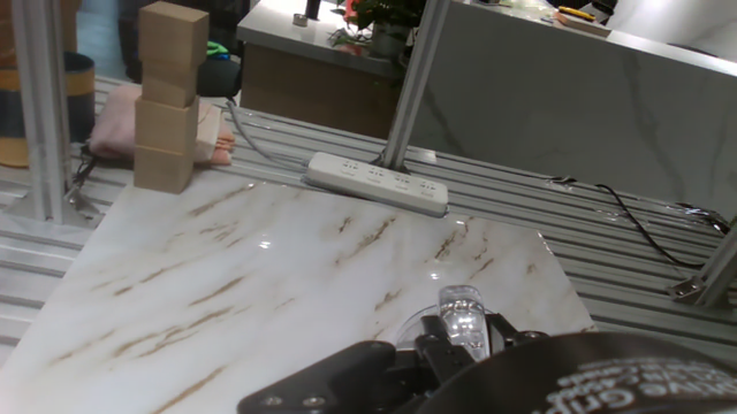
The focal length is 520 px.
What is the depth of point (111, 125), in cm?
71.3
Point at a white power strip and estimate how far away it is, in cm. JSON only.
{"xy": [341, 174], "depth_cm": 78.9}
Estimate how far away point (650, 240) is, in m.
0.910
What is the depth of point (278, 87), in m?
2.318
